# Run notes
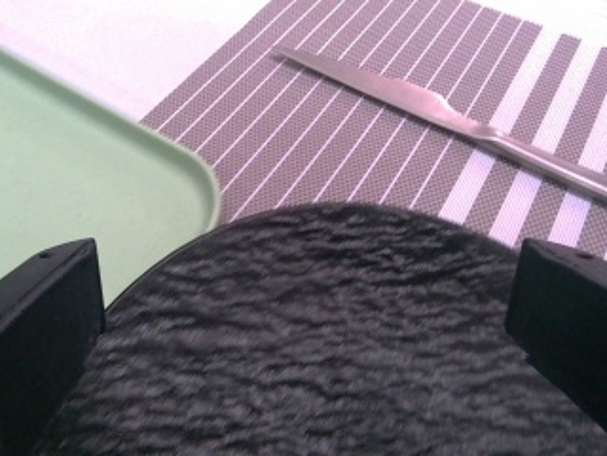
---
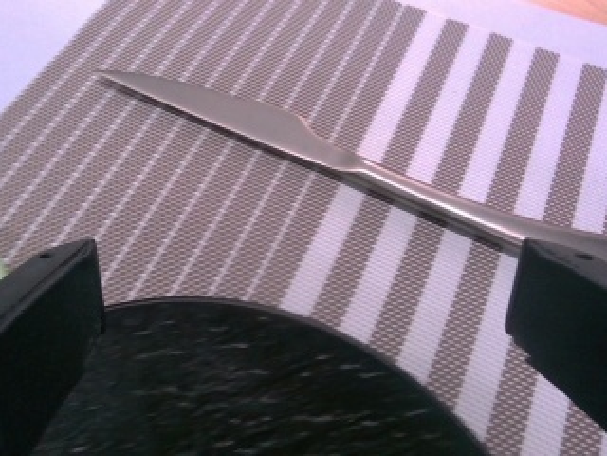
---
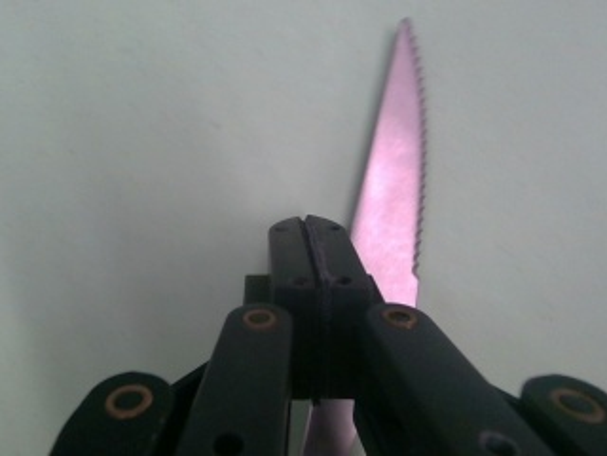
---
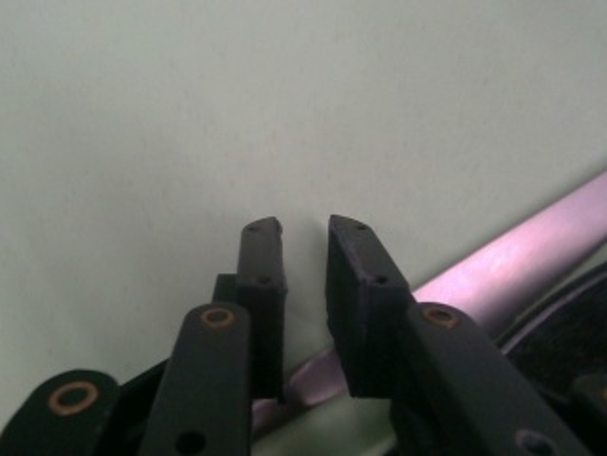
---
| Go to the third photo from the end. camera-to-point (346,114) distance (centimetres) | 19 |
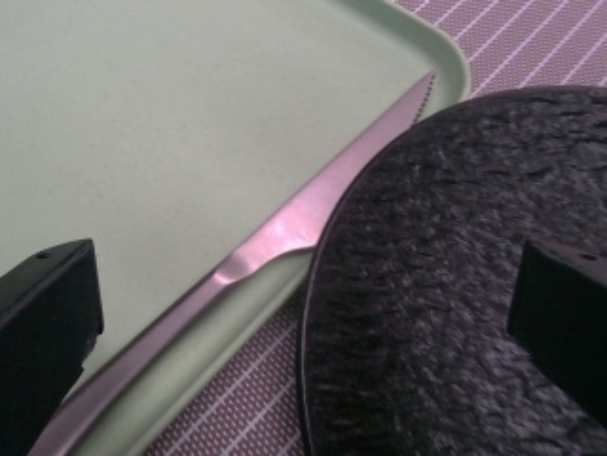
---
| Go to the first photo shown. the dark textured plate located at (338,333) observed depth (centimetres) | 15 |
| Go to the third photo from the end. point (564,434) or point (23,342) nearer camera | point (564,434) |
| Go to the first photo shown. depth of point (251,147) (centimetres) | 21 |
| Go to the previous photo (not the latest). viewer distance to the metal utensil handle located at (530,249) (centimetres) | 11 |
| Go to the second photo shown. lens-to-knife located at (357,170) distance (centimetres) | 17 |
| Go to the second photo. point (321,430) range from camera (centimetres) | 12 |
